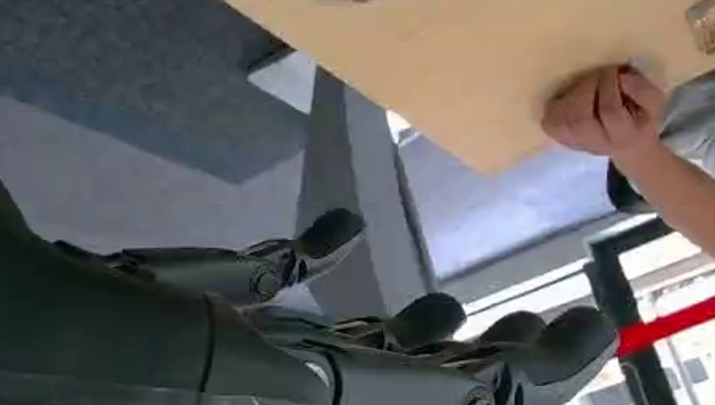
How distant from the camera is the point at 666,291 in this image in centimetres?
362.2

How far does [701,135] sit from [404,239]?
759 mm

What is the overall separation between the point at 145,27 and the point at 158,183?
0.704m

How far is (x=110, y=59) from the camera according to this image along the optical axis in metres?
1.589

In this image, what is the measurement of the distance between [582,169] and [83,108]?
1918mm

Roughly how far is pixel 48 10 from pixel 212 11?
1.038ft

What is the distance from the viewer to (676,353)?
3293 millimetres

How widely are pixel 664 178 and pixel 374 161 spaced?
0.933 m

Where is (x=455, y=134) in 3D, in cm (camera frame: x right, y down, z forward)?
(9.7, -6.8, 66.9)

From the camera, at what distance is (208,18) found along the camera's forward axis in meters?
1.521

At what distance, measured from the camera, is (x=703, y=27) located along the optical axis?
0.573 m

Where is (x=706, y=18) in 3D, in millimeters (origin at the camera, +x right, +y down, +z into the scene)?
(304, -160, 560)

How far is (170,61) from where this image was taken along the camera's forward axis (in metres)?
1.625

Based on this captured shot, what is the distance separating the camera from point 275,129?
1987mm

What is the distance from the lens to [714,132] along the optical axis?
3.246 feet

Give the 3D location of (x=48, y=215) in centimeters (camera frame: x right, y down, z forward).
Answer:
(-91.8, 3.3, 216.7)

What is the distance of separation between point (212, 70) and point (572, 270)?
2.459 meters

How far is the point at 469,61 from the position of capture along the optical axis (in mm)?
558
